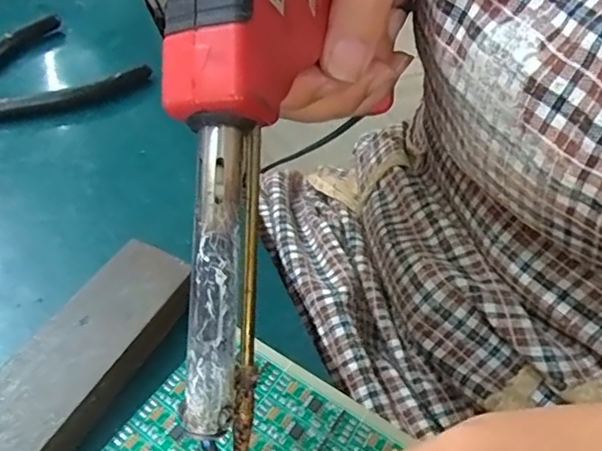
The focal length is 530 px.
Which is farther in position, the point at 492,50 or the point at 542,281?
the point at 542,281

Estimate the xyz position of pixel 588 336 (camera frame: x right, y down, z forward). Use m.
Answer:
(0.110, 0.043, 0.213)

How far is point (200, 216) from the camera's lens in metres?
0.14

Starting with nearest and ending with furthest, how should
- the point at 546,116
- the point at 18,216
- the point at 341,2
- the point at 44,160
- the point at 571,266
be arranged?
the point at 546,116 → the point at 341,2 → the point at 571,266 → the point at 18,216 → the point at 44,160

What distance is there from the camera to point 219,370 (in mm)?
141

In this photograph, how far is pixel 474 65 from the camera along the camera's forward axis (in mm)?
186

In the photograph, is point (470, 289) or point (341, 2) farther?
point (470, 289)

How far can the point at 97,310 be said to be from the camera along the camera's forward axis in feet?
0.62

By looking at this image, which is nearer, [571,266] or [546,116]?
[546,116]

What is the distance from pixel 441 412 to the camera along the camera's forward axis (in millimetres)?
246

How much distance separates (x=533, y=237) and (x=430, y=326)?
2.29 inches

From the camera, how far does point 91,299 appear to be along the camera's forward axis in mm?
192

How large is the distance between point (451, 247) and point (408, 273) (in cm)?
2.4

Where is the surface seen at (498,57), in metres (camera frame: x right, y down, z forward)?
(0.063, -0.054, 0.176)

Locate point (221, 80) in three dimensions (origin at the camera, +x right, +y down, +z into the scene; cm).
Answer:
(-2.1, -3.7, 13.7)

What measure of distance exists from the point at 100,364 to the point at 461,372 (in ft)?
0.48

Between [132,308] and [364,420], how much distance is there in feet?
0.30

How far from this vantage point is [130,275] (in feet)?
0.66

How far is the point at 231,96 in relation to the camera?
0.450 ft

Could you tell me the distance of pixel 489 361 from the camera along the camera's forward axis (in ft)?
0.77

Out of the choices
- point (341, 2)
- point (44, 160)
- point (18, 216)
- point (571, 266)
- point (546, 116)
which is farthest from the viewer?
point (44, 160)

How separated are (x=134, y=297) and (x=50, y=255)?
62 mm

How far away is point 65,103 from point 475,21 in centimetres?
22.5
